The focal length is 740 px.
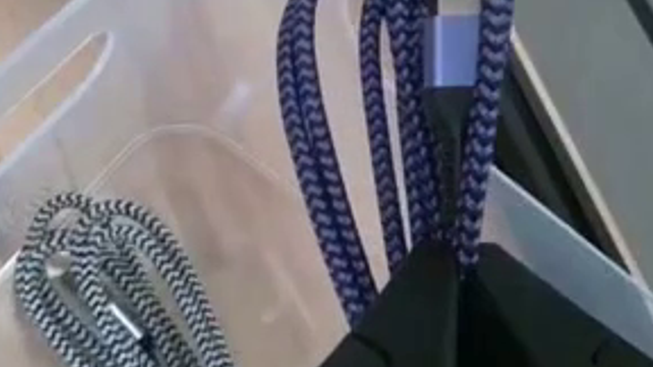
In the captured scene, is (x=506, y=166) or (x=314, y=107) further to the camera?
(x=506, y=166)

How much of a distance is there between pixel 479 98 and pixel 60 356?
124mm

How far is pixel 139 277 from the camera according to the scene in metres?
0.17

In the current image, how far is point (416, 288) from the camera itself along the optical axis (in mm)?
88

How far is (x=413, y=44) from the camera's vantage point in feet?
0.34

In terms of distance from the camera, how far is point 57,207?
0.17m

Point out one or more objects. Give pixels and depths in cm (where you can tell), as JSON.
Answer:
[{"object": "coiled purple-blue braided USB cable", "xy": [422, 75]}, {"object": "silver plug", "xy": [452, 3], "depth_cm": 10.1}, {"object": "black-and-white braided cable", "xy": [116, 300]}]

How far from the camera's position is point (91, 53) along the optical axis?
0.21 meters

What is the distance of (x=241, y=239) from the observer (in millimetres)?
204

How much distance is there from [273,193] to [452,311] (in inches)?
5.27

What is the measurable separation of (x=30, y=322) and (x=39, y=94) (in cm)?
5.9

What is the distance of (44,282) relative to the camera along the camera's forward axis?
0.17m

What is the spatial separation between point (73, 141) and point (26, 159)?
1.2 cm

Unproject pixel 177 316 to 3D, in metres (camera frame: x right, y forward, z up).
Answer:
(-0.032, 0.168, -0.029)

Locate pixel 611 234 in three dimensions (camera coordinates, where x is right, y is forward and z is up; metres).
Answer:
(0.092, 0.232, -0.016)

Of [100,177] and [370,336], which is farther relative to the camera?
[100,177]

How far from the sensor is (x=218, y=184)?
20.7 centimetres

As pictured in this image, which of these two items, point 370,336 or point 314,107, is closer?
point 370,336
